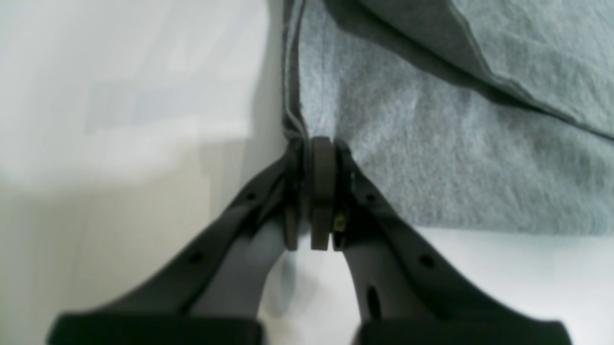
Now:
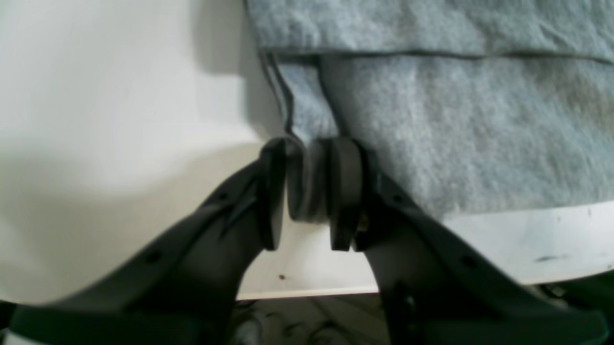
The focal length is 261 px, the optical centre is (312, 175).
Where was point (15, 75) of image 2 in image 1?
out of view
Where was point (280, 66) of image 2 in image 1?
moved
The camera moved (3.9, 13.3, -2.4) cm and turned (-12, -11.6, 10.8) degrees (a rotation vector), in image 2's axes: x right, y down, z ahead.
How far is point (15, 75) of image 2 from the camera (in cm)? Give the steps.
Match in image 1: out of view, so can't triangulate
Depth by eye ~ 15.3 cm
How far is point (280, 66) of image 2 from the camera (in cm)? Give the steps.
Match in image 1: it moved, so can't triangulate
Depth by eye ~ 11.5 cm
